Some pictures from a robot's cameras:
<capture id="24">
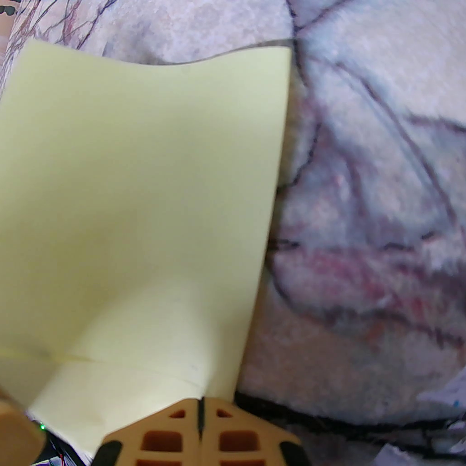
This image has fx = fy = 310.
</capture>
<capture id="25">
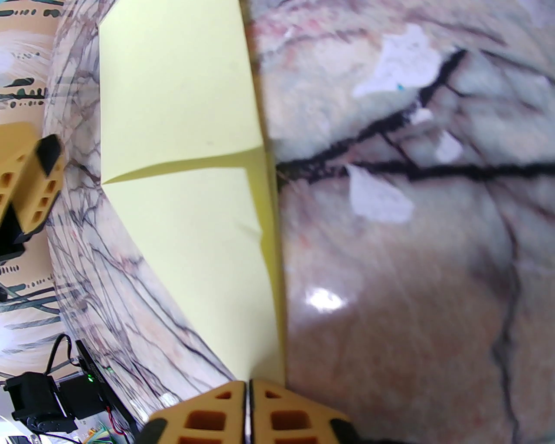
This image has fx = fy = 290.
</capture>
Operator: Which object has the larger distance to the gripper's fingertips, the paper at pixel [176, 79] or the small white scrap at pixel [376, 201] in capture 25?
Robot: paper
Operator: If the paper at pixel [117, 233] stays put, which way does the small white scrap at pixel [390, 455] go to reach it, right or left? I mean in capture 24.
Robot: left
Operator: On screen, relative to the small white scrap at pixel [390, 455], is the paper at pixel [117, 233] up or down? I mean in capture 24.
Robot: up
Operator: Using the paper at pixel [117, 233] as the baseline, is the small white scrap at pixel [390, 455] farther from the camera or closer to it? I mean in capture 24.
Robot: closer
